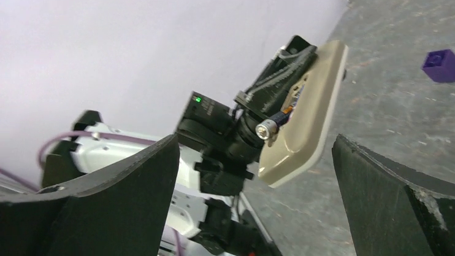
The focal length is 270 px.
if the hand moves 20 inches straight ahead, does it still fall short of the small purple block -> No
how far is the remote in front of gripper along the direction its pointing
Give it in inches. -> 0.5 inches
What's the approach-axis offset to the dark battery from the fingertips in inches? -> 0.7 inches
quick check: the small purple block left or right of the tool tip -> Right
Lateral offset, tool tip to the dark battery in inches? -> Right: 0.4 inches
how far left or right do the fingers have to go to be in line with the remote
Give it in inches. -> Right: 1.2 inches
